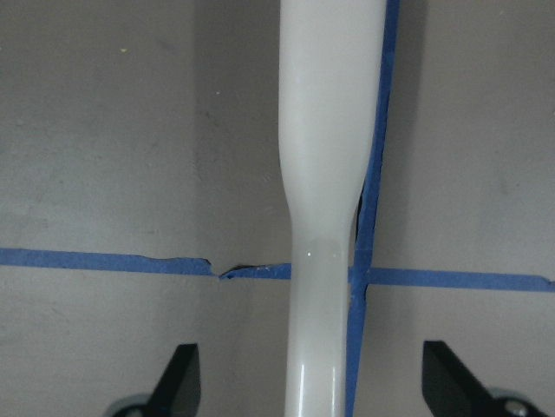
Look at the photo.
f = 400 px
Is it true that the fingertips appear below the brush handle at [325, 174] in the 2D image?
Yes.
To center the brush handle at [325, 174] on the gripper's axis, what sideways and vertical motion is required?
Go 0.6 centimeters to the right and 7.2 centimeters up.
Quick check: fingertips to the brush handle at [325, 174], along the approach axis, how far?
That'd be 0.5 centimeters.
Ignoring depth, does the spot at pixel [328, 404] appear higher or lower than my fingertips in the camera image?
The spot at pixel [328, 404] is lower in the camera image.
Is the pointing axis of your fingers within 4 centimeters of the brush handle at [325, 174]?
no
